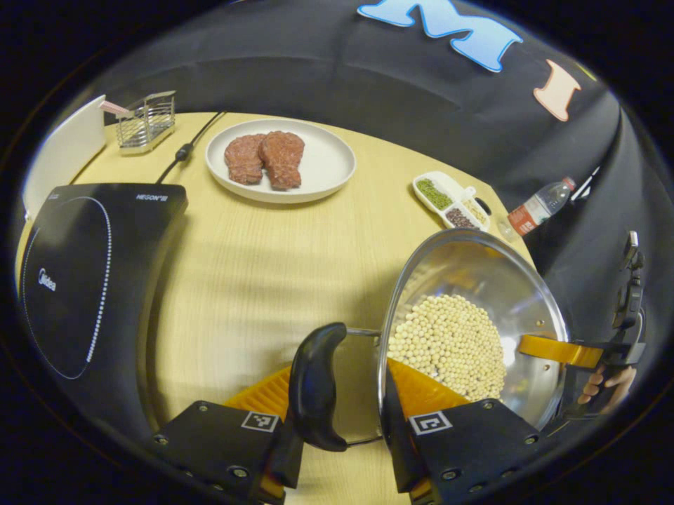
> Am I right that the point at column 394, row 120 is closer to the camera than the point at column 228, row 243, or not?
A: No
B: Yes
A: No
